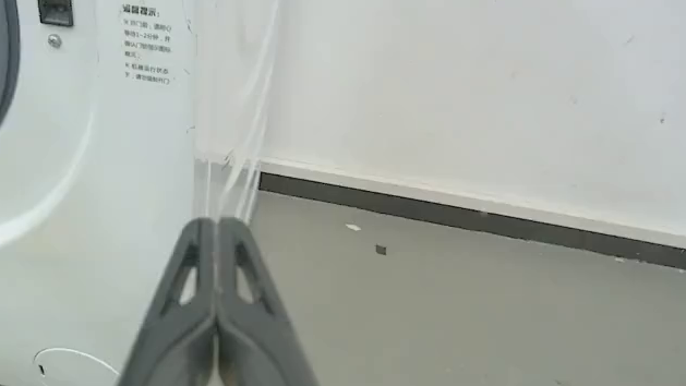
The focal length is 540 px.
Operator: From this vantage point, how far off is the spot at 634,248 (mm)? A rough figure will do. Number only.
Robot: 1021
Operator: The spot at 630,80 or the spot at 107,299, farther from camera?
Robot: spot at 630,80
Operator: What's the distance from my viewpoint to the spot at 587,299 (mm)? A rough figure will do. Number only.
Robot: 943
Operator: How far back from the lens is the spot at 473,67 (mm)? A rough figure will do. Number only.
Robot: 862
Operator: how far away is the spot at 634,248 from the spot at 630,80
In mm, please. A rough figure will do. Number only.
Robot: 302
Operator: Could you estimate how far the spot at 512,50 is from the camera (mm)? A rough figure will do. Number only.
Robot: 847
